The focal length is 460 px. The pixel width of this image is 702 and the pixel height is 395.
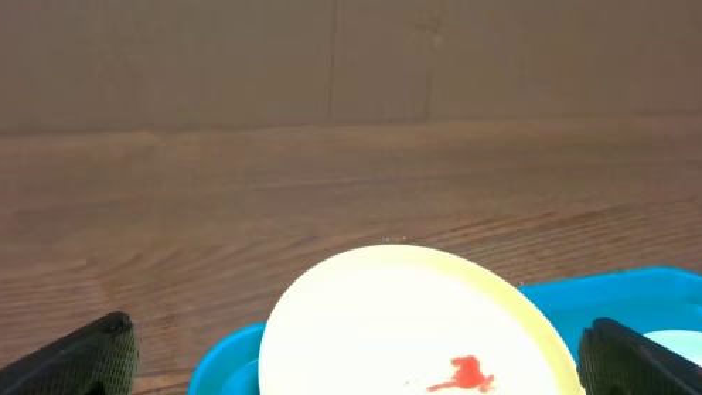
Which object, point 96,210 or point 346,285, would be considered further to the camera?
point 96,210

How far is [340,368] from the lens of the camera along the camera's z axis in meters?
0.279

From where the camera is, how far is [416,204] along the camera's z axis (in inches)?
18.74

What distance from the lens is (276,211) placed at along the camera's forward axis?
0.449m

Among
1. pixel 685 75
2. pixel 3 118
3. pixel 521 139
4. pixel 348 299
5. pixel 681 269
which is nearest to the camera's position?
pixel 348 299

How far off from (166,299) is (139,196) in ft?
0.510

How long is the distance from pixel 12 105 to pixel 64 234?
0.826 feet

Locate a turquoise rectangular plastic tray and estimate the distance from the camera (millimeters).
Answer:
(677, 293), 374 millimeters

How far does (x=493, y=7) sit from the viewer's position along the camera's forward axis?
623mm

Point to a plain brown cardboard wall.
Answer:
[190,19]

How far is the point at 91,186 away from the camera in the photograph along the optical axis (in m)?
0.465

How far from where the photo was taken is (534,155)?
599mm

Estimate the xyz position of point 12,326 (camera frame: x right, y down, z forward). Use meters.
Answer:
(-0.226, 0.086, 0.312)

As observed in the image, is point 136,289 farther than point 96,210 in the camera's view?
No

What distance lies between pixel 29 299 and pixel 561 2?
71.2 cm

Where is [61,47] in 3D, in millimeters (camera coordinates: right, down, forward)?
(-332, -172, 522)

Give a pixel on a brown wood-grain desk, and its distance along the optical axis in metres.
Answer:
[119,204], 0.441 metres

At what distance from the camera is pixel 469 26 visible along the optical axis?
628 millimetres

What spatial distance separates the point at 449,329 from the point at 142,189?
1.093 feet

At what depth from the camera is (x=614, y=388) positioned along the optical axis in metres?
0.085
